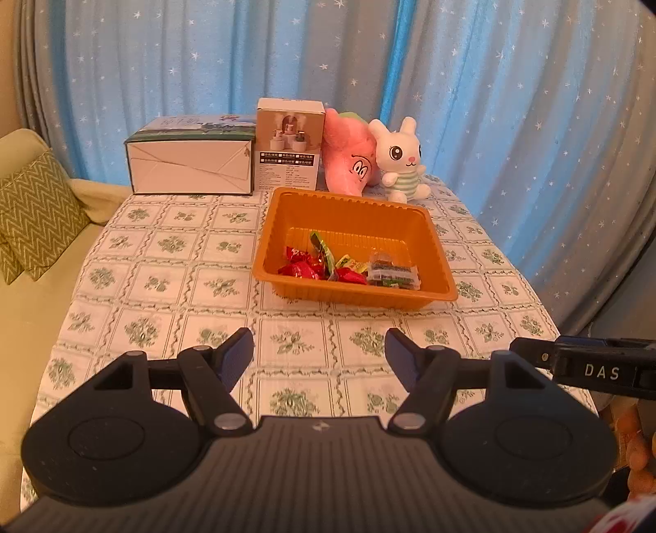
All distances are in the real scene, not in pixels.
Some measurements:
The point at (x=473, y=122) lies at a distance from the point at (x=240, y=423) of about 0.963 m.
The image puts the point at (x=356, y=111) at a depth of 0.731 m.
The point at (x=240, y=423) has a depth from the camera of 0.058 m.
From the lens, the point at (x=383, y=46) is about 0.614 m away.
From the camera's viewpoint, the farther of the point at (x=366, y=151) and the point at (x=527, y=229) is the point at (x=527, y=229).
